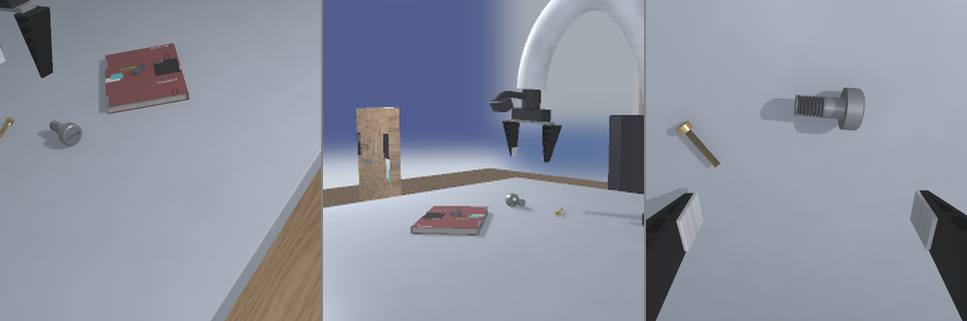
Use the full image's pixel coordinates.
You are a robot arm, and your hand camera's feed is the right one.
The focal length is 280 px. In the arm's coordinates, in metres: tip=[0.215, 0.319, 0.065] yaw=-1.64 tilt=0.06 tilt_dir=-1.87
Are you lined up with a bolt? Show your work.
Bolt: pixel (834, 107)
Where the gripper would land: (796, 122)
Offset right in the image ≈ 0.027 m
Offset up in the image ≈ 0.018 m
Image right, in the arm's axes = (cos(yaw), sin(yaw)) = (cos(-1.64), sin(-1.64)) = (-0.069, -0.998)
Image up, in the arm's axes = (-sin(yaw), cos(yaw)) = (0.998, -0.069)
Move = offset right * image right + offset up * image up = 0.027 * (-0.069, -0.998) + 0.018 * (0.998, -0.069) = (0.016, -0.028) m
New position = tip + move = (0.215, 0.319) + (0.016, -0.028) = (0.231, 0.291) m
Distance to move = sqrt(0.016^2 + (-0.028)^2) = 0.032 m
Lined up (within 0.02 m)? 0.032 >= 0.02, so no
